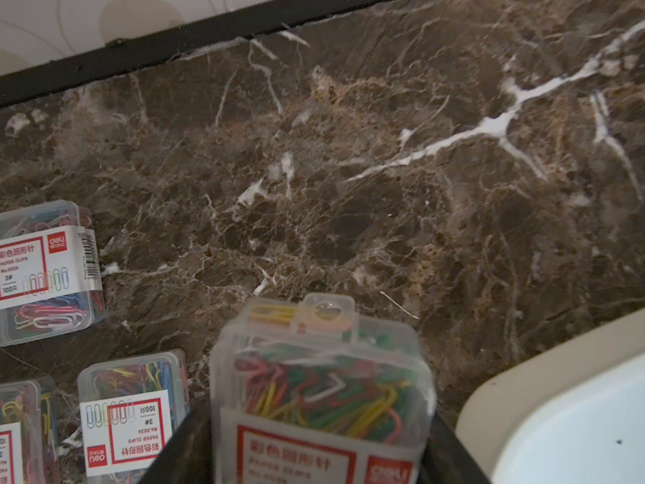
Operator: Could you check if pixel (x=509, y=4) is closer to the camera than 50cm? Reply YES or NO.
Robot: YES.
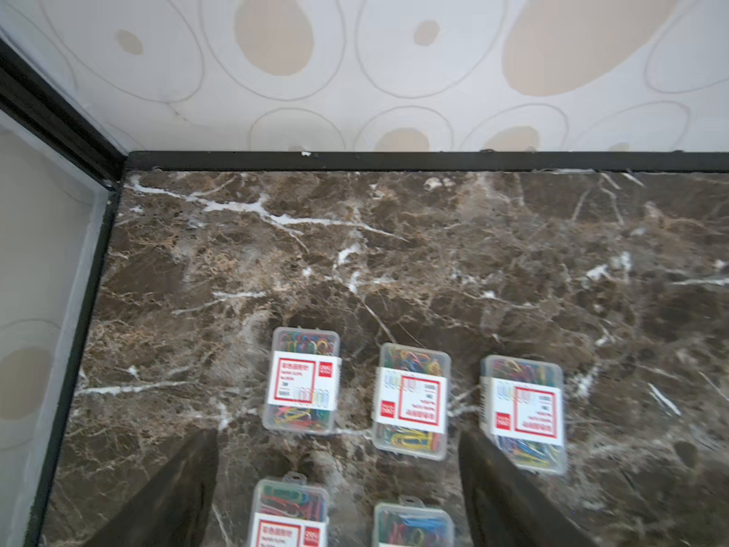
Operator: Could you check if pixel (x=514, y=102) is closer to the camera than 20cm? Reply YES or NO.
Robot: NO.
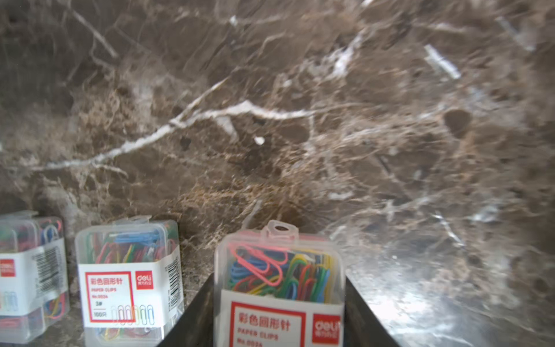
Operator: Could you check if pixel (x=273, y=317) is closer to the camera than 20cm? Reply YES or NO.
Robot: YES.
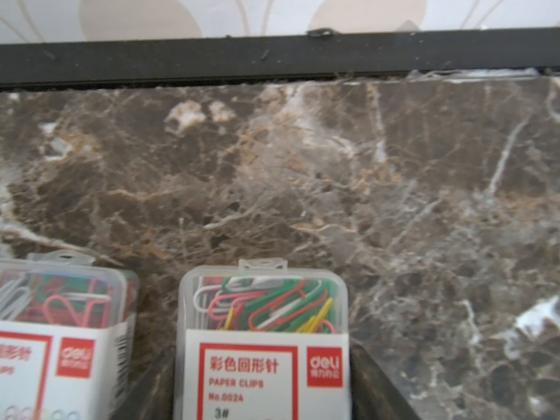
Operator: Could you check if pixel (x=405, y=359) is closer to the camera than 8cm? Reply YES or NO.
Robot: NO.
